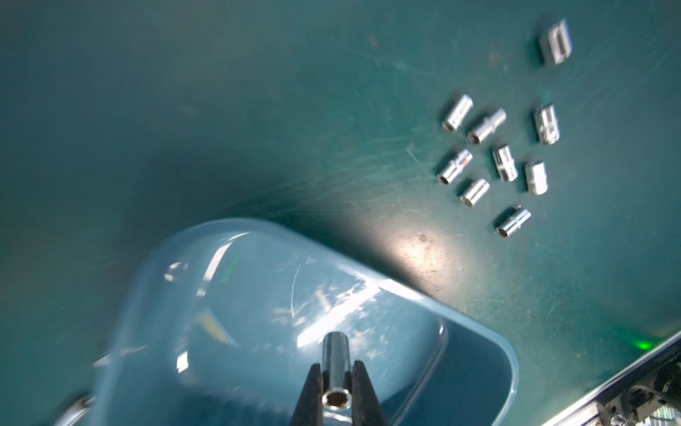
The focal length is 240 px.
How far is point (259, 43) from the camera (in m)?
0.15
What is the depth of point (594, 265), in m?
0.25
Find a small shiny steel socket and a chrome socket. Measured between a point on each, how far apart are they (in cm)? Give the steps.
Small shiny steel socket: at (488, 126), depth: about 18.4 cm
Chrome socket: at (459, 162), depth: about 19.1 cm
Offset in the image plane: about 3.1 cm
Depth offset = 19.1 - 18.4 = 0.7 cm
Distance = sqrt(offset in the image plane^2 + depth offset^2) = sqrt(3.1^2 + 0.7^2) = 3.2 cm
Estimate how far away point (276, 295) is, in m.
0.19
